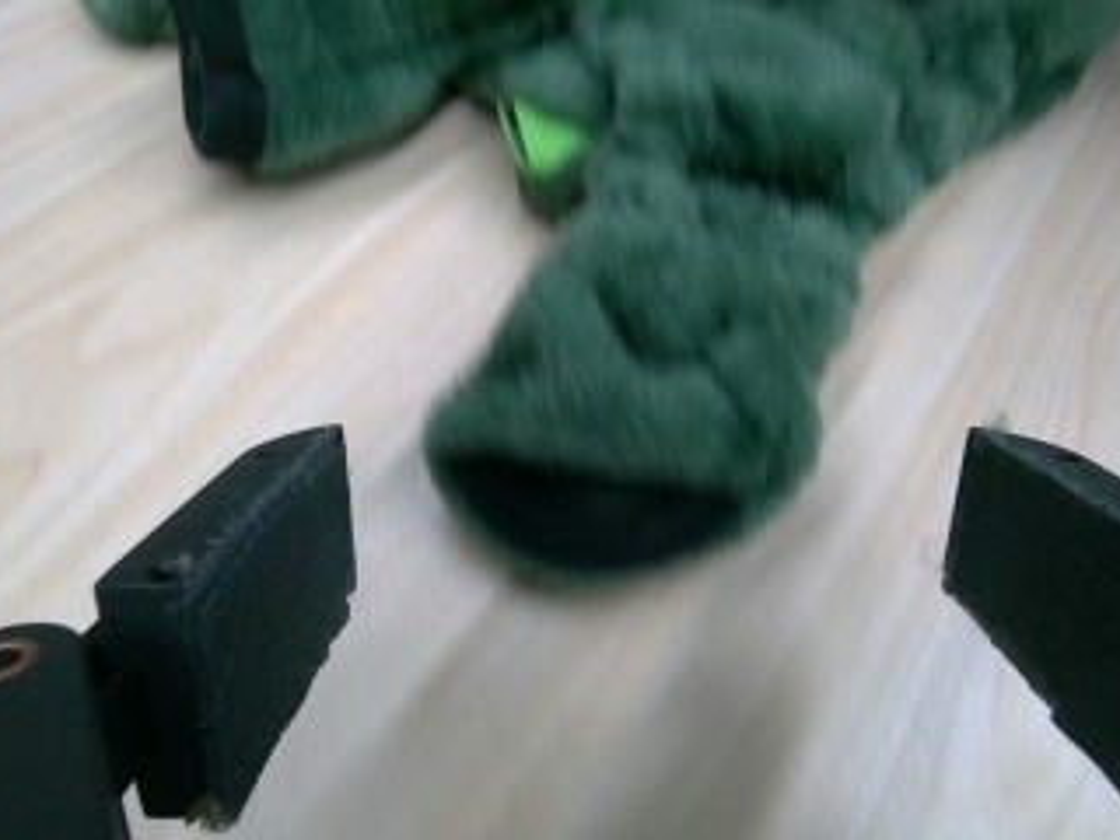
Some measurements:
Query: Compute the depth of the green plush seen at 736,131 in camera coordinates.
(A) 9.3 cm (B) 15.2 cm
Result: B
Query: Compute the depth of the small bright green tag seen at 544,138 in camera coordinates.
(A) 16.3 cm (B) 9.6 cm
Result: A
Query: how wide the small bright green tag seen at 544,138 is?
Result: 1.3 cm.
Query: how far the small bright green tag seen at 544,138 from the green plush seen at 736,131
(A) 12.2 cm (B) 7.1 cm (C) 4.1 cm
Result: C
